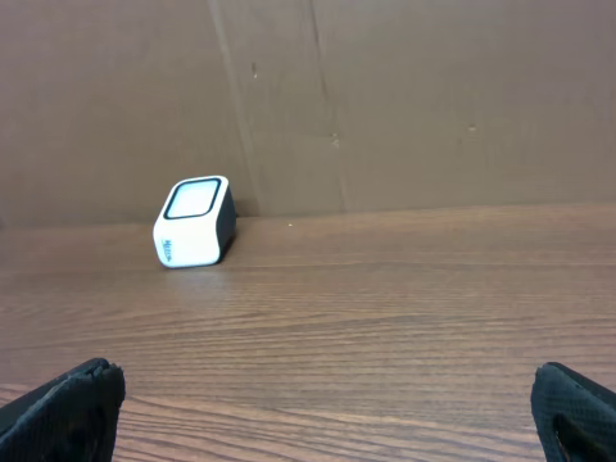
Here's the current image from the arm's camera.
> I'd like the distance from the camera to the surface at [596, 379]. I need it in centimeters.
29
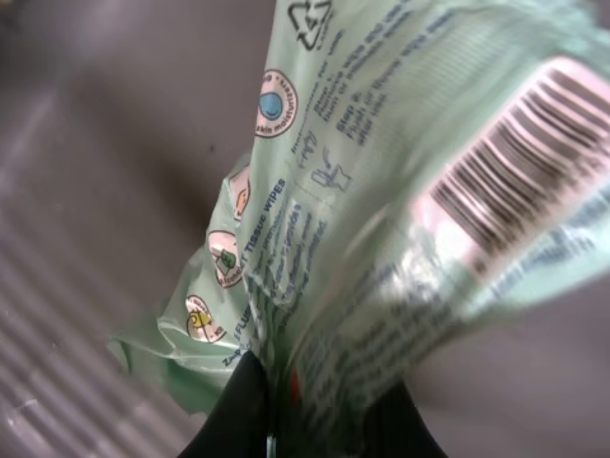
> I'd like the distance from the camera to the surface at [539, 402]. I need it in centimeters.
12
